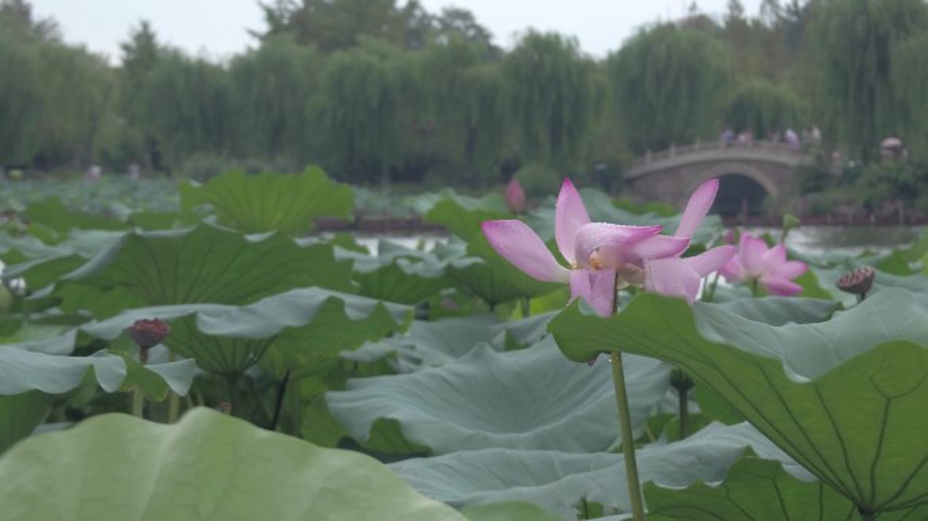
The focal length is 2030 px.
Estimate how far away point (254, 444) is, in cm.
252.2
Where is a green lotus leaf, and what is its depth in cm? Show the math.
Pixel: (581, 472)
Edge pixels: (398, 472), (784, 456)
Apparent size = sqrt((784 - 398)**2 + (472 - 456)**2) = 386 px
Actual size ~ 50.7 cm
Depth = focal length * actual size / apparent size = 2030 * 50.7 / 386 = 266.6 cm
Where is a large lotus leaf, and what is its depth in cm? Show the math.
Pixel: (504, 402)
Edge pixels: (330, 407), (664, 394)
Apparent size = sqrt((664 - 330)**2 + (407 - 394)**2) = 334 px
Actual size ~ 45.3 cm
Depth = focal length * actual size / apparent size = 2030 * 45.3 / 334 = 275.3 cm
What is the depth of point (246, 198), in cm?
320.2
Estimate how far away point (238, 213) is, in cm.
322.9
